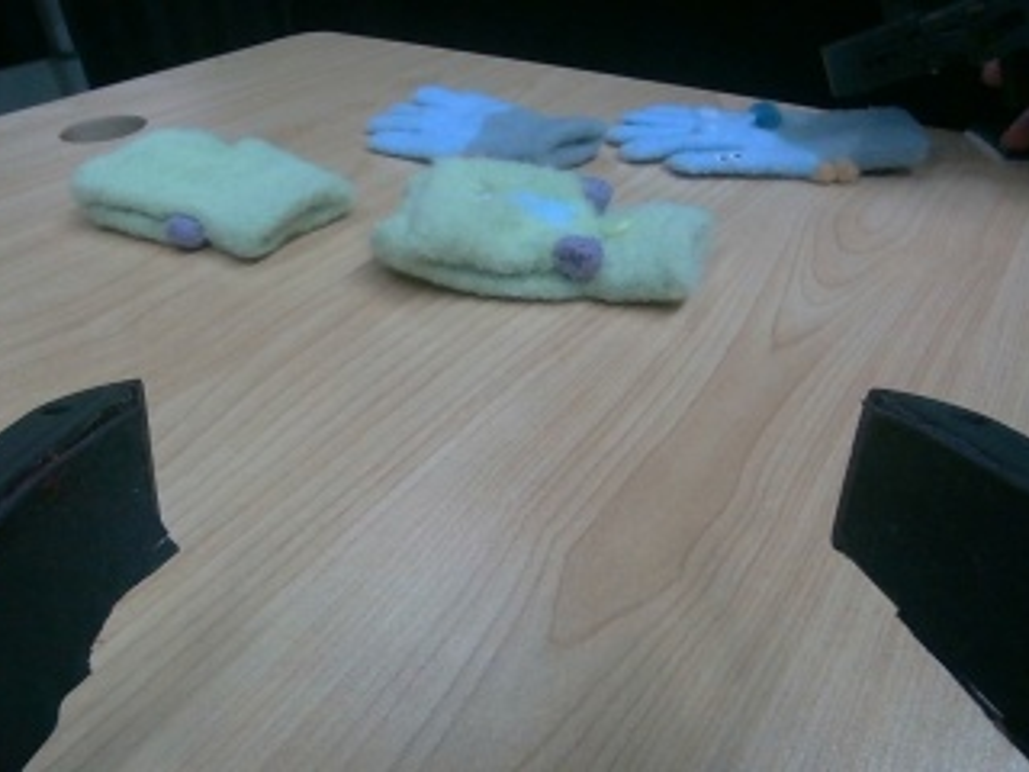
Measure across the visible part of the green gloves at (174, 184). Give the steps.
Actual span ~ 11.5 cm
Opposite edges: (81, 166), (343, 217)
Span in the image = sqrt((343 - 81)**2 + (217 - 166)**2) = 267 px
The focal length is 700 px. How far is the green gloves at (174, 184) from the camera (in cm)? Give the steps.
Depth = focal length * actual span / span in the image = 700 * 11.5 / 267 = 30.1 cm
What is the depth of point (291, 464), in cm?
18.4
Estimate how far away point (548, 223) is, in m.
0.242
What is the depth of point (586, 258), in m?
0.230
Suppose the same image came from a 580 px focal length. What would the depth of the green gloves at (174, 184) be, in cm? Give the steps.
Depth = focal length * actual span / span in the image = 580 * 11.5 / 267 = 25.0 cm
